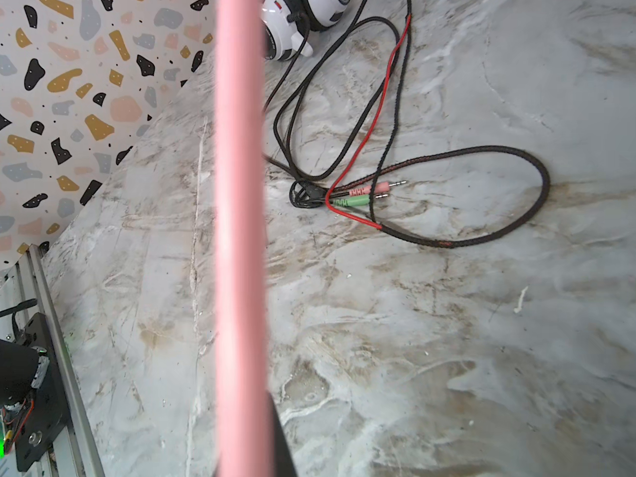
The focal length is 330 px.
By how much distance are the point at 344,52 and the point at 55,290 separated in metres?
0.537

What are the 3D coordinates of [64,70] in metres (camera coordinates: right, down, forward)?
(-0.457, -0.285, 0.501)

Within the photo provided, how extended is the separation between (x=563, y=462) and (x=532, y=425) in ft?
0.055

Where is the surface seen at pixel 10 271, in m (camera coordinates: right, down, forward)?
(-0.595, 0.062, 0.535)

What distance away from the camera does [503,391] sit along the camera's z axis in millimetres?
216

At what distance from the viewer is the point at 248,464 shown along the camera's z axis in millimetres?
67

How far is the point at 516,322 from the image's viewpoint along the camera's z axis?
23.0 cm

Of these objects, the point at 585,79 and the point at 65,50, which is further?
the point at 65,50

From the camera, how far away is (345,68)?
16.36 inches

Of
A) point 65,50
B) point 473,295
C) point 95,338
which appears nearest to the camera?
point 473,295

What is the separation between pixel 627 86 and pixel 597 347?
0.599 ft

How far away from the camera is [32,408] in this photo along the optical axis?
0.332m

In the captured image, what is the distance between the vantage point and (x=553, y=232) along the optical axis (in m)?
0.247

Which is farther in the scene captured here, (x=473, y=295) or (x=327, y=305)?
(x=327, y=305)

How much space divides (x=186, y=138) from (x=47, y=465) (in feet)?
1.398

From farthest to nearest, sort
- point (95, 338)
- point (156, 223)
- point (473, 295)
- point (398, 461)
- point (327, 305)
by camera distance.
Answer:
point (156, 223) > point (95, 338) > point (327, 305) > point (473, 295) > point (398, 461)

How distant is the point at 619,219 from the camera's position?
9.40 inches

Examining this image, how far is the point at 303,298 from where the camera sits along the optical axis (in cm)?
28.8

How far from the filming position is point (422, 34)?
0.390m

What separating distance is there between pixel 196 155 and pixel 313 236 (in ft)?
0.839

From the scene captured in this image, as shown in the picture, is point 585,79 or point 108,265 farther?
point 108,265

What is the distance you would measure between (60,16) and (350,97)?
52.3cm

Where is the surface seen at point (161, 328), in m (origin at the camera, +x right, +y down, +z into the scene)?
(-0.170, 0.091, 0.330)
